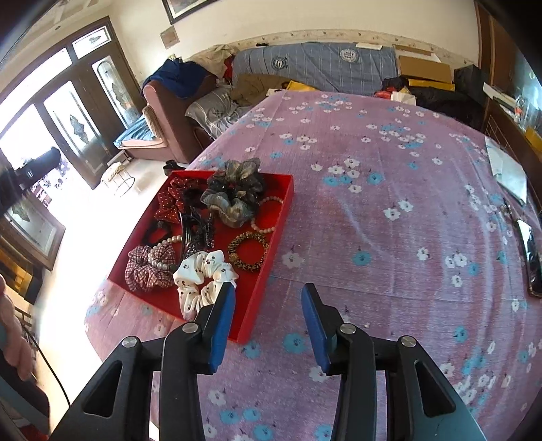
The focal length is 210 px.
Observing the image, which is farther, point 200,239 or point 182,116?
point 182,116

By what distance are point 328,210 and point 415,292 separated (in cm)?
16.7

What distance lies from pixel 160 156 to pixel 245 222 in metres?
2.24

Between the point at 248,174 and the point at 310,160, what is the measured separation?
0.469 feet

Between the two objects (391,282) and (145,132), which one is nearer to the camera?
(391,282)

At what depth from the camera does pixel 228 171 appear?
300 mm

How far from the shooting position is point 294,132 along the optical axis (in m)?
0.45

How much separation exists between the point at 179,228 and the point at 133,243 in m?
0.09

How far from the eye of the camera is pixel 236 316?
0.728 ft

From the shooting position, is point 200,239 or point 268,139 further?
point 268,139

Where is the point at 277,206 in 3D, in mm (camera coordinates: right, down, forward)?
(10, -22, 313)

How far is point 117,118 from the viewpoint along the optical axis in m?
2.41

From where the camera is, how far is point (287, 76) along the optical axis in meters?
1.40

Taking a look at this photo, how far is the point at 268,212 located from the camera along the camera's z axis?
0.31 meters

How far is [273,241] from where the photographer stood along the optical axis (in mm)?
246

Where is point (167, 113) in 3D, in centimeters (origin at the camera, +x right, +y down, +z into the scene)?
(-85.8, -91.2, 143.1)

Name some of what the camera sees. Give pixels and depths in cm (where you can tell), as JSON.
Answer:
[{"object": "pale beaded bracelet", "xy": [267, 215]}, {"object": "white dotted scrunchie", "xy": [201, 279], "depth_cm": 23.0}, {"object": "grey scrunchie", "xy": [233, 191], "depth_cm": 29.3}, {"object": "phone", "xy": [530, 257]}, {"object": "pearl bracelet", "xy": [161, 252]}, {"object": "red plaid scrunchie", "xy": [146, 269], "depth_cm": 24.1}]

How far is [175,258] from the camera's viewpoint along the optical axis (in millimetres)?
279
